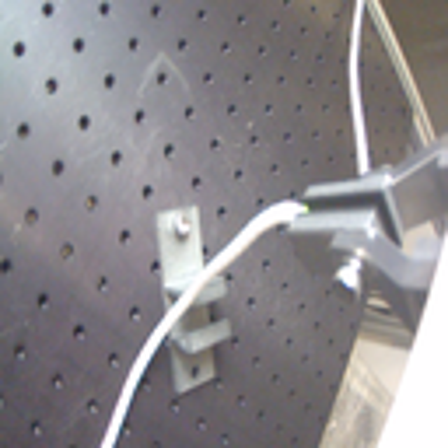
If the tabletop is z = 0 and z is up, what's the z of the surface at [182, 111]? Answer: 0 millimetres
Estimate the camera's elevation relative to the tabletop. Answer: 207 millimetres
